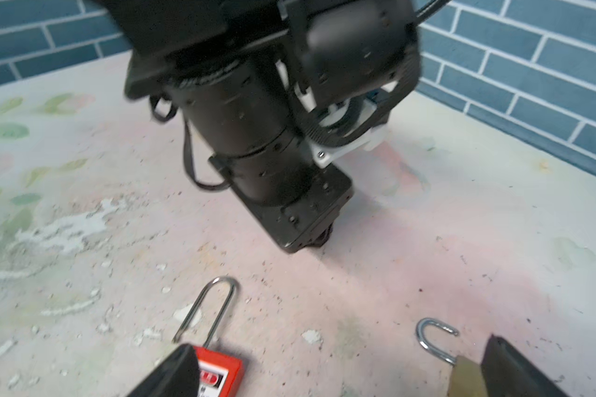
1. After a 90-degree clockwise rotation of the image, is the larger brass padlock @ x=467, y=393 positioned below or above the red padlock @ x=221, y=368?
below
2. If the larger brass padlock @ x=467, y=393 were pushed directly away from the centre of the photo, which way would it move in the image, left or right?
right
